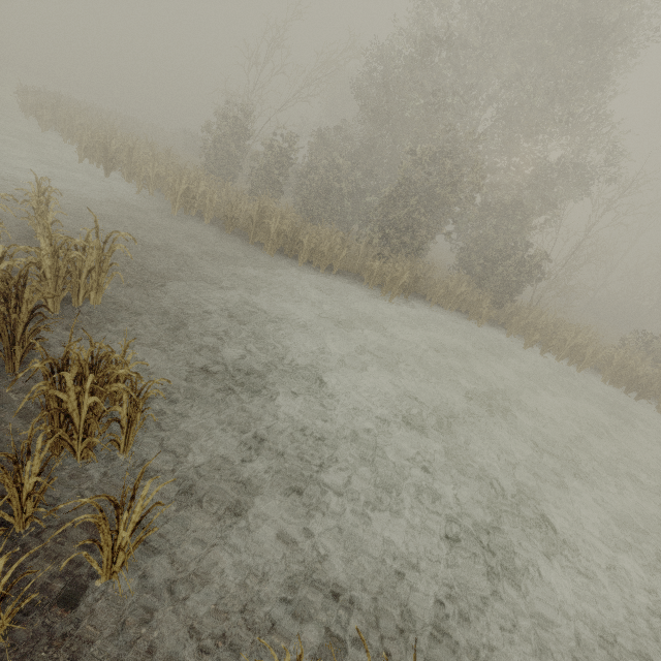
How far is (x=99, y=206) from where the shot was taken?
12.3 meters

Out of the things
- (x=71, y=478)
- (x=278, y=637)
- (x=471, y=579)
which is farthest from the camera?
(x=471, y=579)

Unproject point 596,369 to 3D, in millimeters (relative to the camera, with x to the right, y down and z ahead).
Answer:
(14346, 2089, 17828)

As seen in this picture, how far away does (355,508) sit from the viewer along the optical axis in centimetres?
498

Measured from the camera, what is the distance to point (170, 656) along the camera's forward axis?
9.61 feet

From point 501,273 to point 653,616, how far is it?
17220mm

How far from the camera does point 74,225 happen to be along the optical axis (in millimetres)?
9992

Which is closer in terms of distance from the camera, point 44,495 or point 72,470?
point 44,495

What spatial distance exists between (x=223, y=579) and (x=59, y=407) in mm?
2561

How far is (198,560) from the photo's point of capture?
3645 millimetres

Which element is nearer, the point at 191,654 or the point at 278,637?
the point at 191,654

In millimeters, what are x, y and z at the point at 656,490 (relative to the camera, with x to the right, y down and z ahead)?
(8735, 4277, 8859)

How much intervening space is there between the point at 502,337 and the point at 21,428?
58.8 ft

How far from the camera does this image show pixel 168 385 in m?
5.71

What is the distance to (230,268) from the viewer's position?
11602 mm

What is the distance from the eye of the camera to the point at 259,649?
320cm

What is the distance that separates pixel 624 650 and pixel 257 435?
19.7 feet

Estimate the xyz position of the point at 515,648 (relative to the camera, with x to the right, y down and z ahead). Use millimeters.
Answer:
(2290, 3923, 4082)

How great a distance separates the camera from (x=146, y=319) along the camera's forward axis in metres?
7.13

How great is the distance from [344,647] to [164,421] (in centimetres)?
365

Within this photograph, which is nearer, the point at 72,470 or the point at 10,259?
the point at 72,470

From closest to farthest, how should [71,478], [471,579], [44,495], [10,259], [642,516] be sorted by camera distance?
[44,495]
[71,478]
[471,579]
[10,259]
[642,516]

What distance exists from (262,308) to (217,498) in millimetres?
6146
